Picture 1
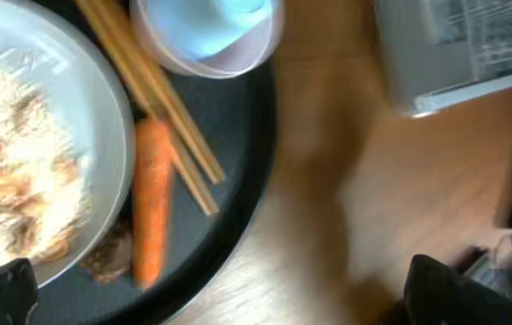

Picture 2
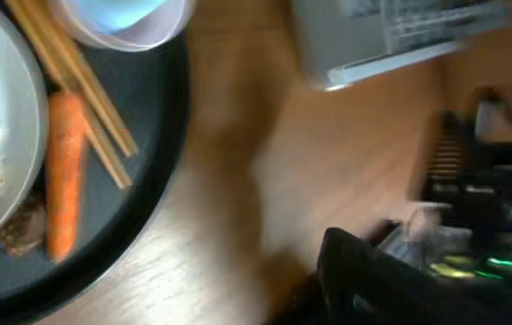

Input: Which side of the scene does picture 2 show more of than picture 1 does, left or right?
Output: Right
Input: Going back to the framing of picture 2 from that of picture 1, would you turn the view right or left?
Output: Right
